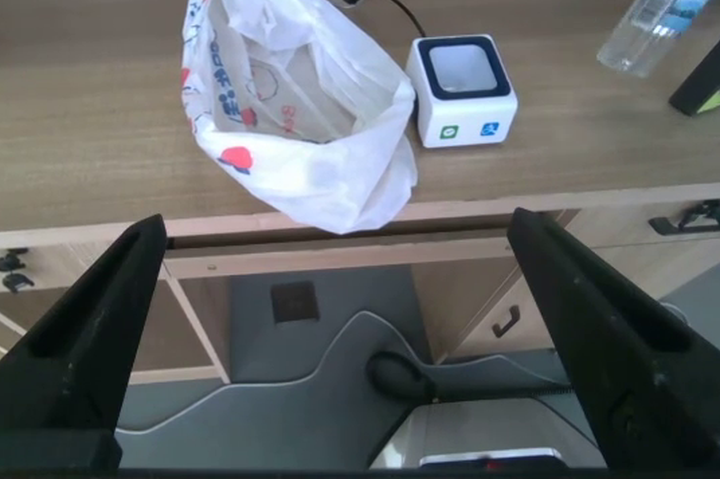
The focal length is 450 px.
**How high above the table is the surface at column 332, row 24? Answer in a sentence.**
It's 4.6 centimeters up.

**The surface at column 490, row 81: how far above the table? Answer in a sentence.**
Its height is 5.9 centimeters.

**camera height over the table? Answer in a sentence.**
It's 36.0 centimeters up.

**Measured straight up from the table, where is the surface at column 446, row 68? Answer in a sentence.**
Its height is 6.2 centimeters.

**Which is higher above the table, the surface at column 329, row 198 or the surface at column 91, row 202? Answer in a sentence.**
The surface at column 329, row 198 is higher.

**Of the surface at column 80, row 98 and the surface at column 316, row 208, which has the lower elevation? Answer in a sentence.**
The surface at column 80, row 98 is lower.

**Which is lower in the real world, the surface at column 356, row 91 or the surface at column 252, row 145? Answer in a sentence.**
It's the surface at column 356, row 91.

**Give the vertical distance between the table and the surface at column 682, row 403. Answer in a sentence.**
It's 29.0 centimeters up.

